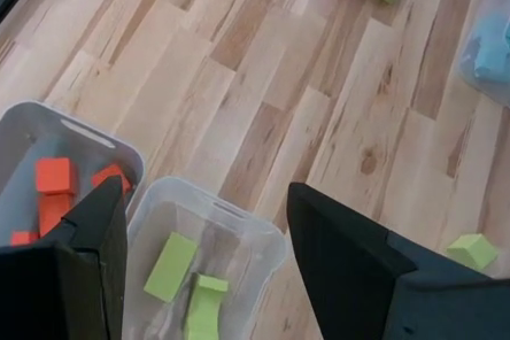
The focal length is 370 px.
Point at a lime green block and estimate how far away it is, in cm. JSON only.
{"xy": [164, 283], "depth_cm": 36.6}
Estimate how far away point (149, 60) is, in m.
0.455
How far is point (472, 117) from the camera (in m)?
0.503
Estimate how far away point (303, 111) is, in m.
0.467
